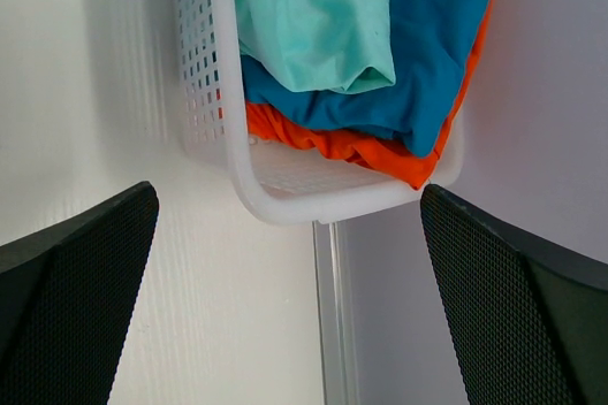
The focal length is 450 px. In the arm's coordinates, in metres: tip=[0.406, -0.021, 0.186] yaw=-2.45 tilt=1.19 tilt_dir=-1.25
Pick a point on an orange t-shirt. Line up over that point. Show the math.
Orange t-shirt: pixel (386, 157)
Going straight down, the gripper lands at: (100, 203)
Gap right in the picture ≈ 0.164 m
Gap up in the picture ≈ 0.035 m
Picture right, in the arm's axes = (cos(yaw), sin(yaw)) = (cos(-2.45), sin(-2.45)) = (-0.770, -0.638)
Picture up, in the arm's axes = (-sin(yaw), cos(yaw)) = (0.638, -0.770)
Move = gap right · picture right + gap up · picture up = 0.164 · (-0.770, -0.638) + 0.035 · (0.638, -0.770) = (-0.104, -0.132) m
Goal = tip + move = (0.406, -0.021) + (-0.104, -0.132) = (0.302, -0.153) m
Length of the move = √((-0.104)² + (-0.132)²) = 0.168 m
Already lined up (within 0.02 m)? 0.168 ≥ 0.02, so no
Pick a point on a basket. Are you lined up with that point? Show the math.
Basket: pixel (301, 192)
Going straight down, the gripper lands at: (100, 203)
Gap right in the picture ≈ 0.080 m
Gap up in the picture ≈ 0.006 m
Picture right, in the arm's axes = (cos(yaw), sin(yaw)) = (cos(-2.45), sin(-2.45)) = (-0.770, -0.638)
Picture up, in the arm's axes = (-sin(yaw), cos(yaw)) = (0.638, -0.770)
Move = gap right · picture right + gap up · picture up = 0.080 · (-0.770, -0.638) + 0.006 · (0.638, -0.770) = (-0.058, -0.056) m
Goal = tip + move = (0.406, -0.021) + (-0.058, -0.056) = (0.348, -0.077) m
Length of the move = √((-0.058)² + (-0.056)²) = 0.081 m
Lined up (within 0.02 m)? 0.081 ≥ 0.02, so no
